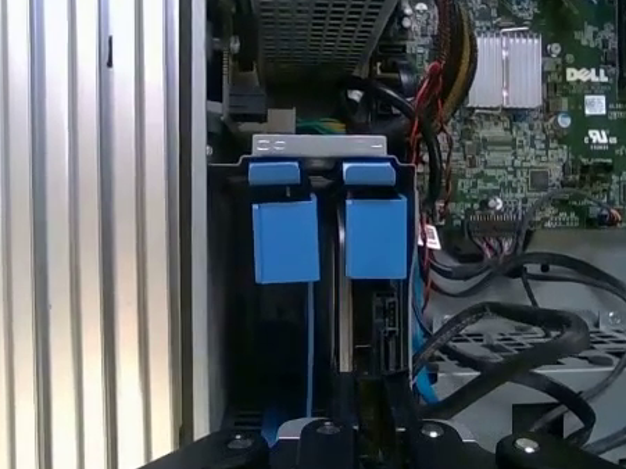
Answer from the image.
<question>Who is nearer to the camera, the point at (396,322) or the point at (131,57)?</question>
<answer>point at (396,322)</answer>
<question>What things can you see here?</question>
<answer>Blue tabs, black bay, cables, green circuit board, heatsink, ridged metal panel, gripper</answer>
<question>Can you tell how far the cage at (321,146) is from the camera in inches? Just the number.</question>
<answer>7.0</answer>
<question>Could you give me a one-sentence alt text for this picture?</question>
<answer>A top-down view into an open computer, with blue plastic tabs in a black drive bay beside cables and a green circuit board.</answer>
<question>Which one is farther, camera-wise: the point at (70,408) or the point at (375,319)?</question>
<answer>point at (70,408)</answer>
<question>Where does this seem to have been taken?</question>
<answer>Inside an open computer case</answer>
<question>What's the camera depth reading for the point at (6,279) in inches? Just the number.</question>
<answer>12.7</answer>
